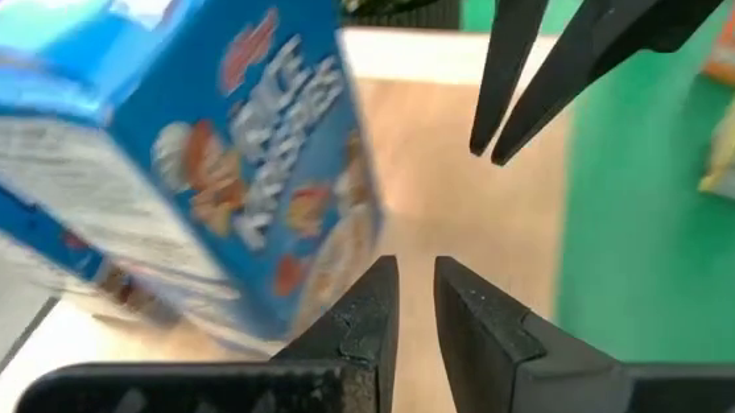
The depth at the spot at (87, 189) is 72 mm.
From the lens, the spot at (32, 0) is about 65 mm away.
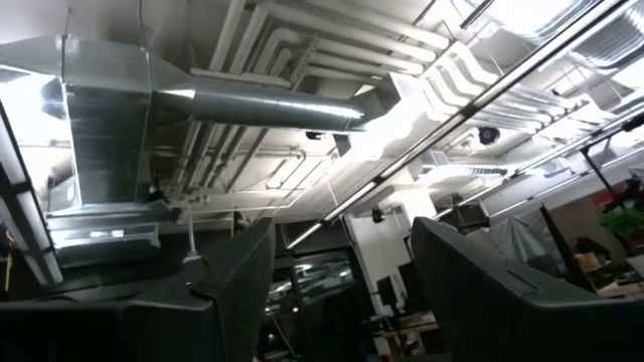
The depth at the spot at (211, 88) is 2005 mm.
From the lens, the spot at (351, 267) is about 5148 mm away.
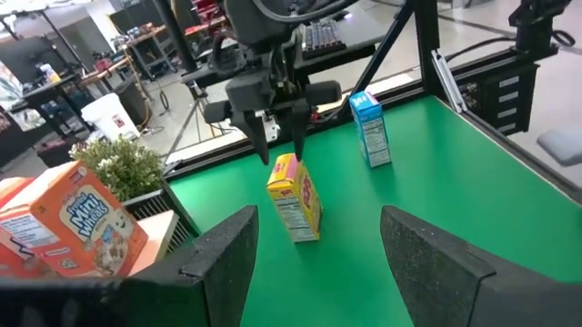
The depth at the spot at (159, 248) is 339 mm.
From the lens, the spot at (313, 206) is about 468 mm away.
